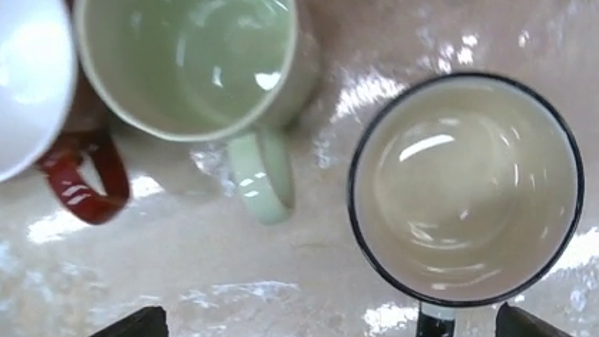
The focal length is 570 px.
- Should a rope on the white mug located at <469, 182> be pulled rightwards to centre it in the frame?
(A) no
(B) yes
- A
- From the camera's view, would pushing the green mug located at <198, 49> on its left side make it slide toward the white mug located at <469, 182>?
(A) yes
(B) no
- A
- After giving the photo a quarter turn to the right, is the gripper below or above the green mug located at <198, 49>?
(A) above
(B) below
- B
- After mirroring the image left-to-right, which would appear higher, the green mug located at <198, 49> or the white mug located at <469, 182>?
(A) the green mug
(B) the white mug
- A
